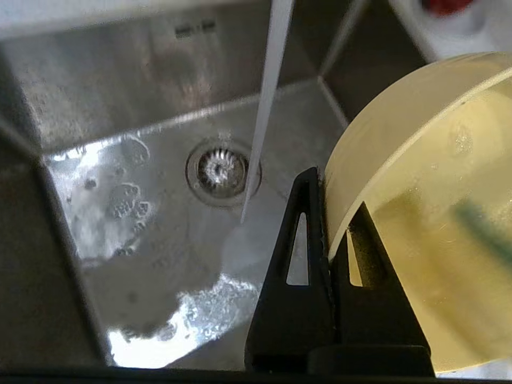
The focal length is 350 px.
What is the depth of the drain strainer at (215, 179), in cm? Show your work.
Physical span: about 11.1 cm
Opposite edges: (213, 206), (219, 138)
Span in pixels = sqrt((219 - 213)^2 + (206 - 138)^2) = 68 px
Depth = focal length * physical span / span in pixels = 350 * 11.1 / 68 = 57.1 cm
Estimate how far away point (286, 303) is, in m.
0.08
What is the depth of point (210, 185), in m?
0.54
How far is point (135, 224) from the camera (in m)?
0.49
